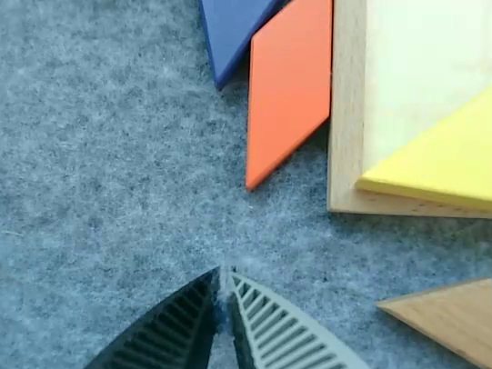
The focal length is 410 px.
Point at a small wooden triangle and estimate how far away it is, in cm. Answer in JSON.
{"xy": [457, 323], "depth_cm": 11.6}
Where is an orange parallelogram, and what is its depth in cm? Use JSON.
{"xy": [287, 86], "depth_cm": 12.4}
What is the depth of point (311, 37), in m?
0.124
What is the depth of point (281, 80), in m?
0.124
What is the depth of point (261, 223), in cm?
13.1
